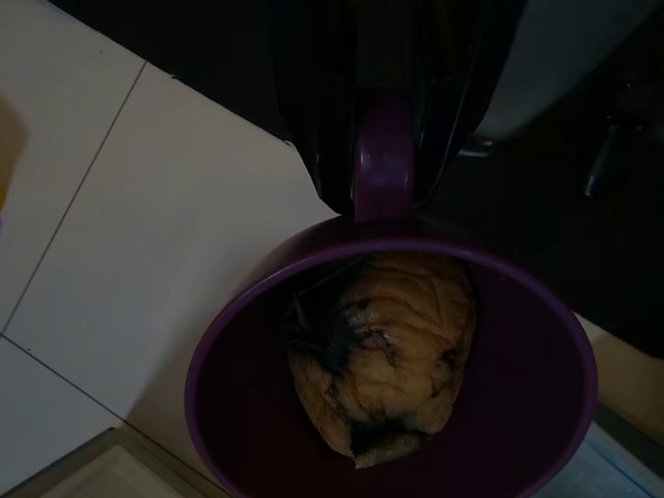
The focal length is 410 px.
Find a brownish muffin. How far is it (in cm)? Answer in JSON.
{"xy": [381, 336], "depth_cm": 12.6}
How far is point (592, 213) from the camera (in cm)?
62.9
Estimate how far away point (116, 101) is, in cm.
64.4
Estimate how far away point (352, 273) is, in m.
0.12
